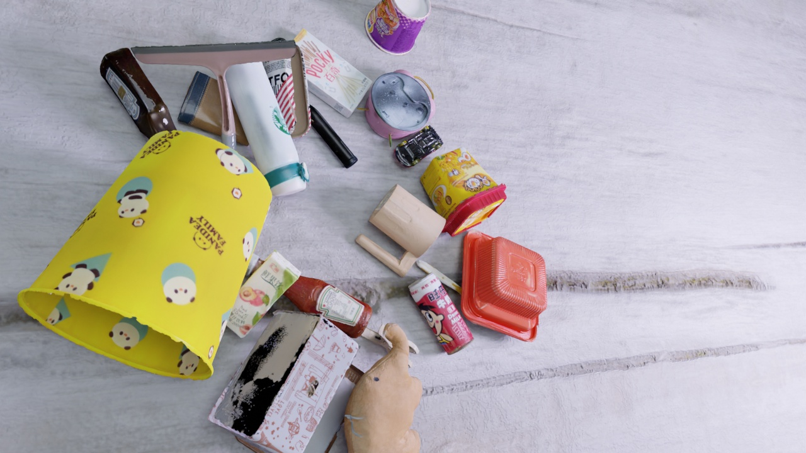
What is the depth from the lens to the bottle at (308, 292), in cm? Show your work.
Edges: (249, 264), (367, 324)
Physical size across the view ≈ 20.2 cm
Size in the image = √((367 - 249)² + (324 - 264)²) = 132 px
Focal length ≈ 580 px
Depth = focal length × physical size / size in the image = 580 × 20.2 / 132 = 88.8 cm
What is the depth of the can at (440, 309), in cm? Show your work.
Edges: (418, 279), (461, 349)
Physical size across the view ≈ 13.7 cm
Size in the image = √((461 - 418)² + (349 - 279)²) = 82 px
Depth = focal length × physical size / size in the image = 580 × 13.7 / 82 = 96.9 cm
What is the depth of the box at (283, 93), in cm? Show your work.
Edges: (275, 38), (307, 132)
Physical size across the view ≈ 16.5 cm
Size in the image = √((307 - 275)² + (132 - 38)²) = 99 px
Depth = focal length × physical size / size in the image = 580 × 16.5 / 99 = 96.7 cm
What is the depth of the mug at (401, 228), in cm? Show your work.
Edges: (421, 201), (378, 260)
Physical size across the view ≈ 12.3 cm
Size in the image = √((421 - 378)² + (260 - 201)²) = 73 px
Depth = focal length × physical size / size in the image = 580 × 12.3 / 73 = 97.7 cm
